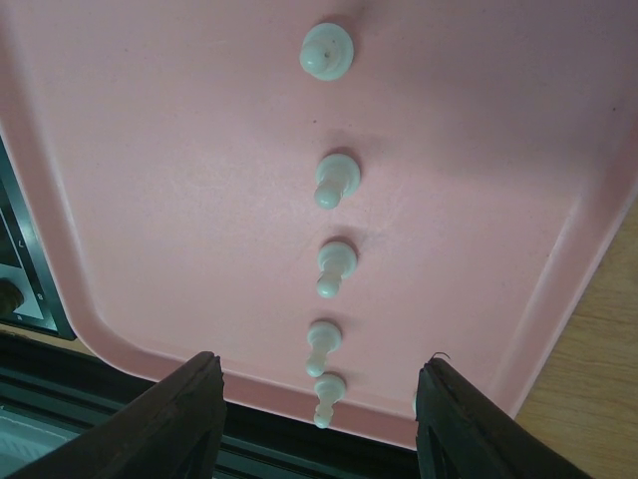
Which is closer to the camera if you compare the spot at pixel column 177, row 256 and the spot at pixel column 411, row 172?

the spot at pixel column 411, row 172

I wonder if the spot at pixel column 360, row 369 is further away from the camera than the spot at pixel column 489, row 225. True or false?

true

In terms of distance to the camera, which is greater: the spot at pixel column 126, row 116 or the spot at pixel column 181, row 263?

the spot at pixel column 181, row 263

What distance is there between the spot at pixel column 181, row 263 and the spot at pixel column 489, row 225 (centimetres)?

13.1 centimetres

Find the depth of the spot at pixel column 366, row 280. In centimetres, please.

16.1 centimetres

